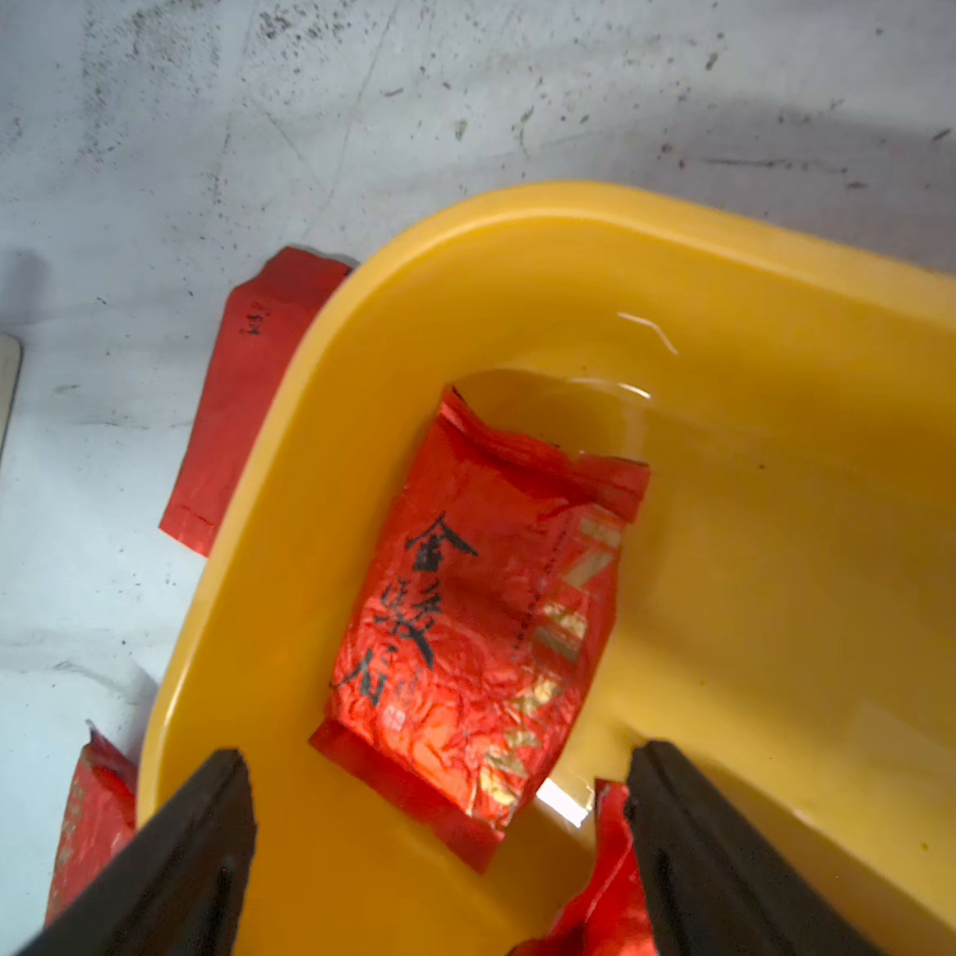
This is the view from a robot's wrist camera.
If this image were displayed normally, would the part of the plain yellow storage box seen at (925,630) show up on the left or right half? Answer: Right.
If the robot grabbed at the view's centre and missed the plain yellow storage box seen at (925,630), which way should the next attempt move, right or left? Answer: Right.
